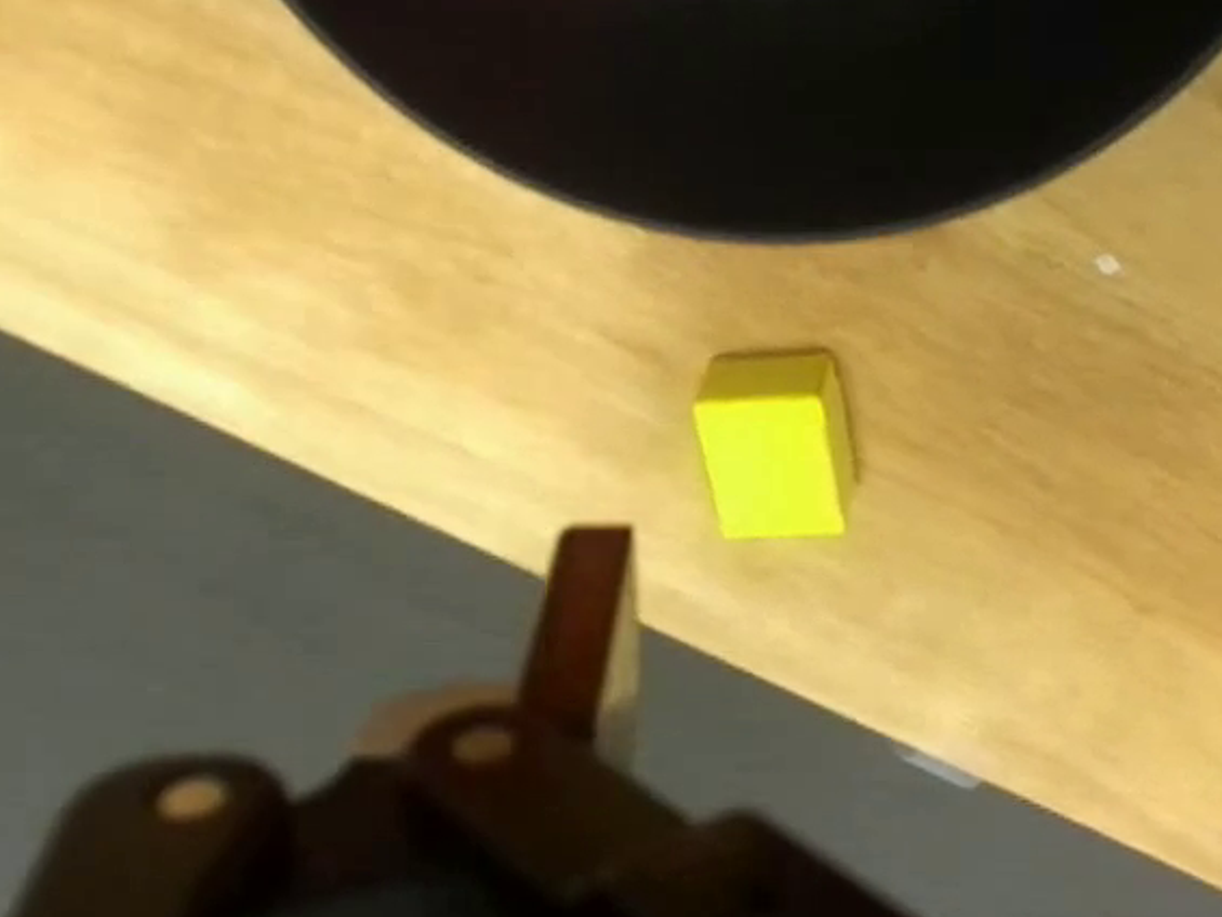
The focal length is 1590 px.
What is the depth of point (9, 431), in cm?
39.6
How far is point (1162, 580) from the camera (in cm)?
36.6
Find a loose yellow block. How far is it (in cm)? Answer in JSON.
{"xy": [775, 472], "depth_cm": 33.8}
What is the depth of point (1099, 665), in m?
0.385
